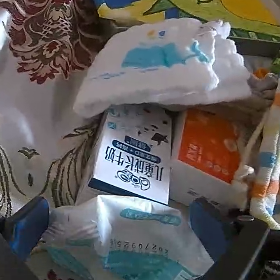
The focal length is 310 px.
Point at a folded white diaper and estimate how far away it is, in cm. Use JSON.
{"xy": [157, 68], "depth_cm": 20.4}
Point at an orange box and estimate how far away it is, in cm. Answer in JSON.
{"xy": [206, 155], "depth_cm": 21.3}
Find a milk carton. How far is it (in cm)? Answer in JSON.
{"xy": [133, 158], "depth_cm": 20.3}
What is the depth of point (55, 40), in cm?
28.4
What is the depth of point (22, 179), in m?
0.199
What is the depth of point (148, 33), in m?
0.256
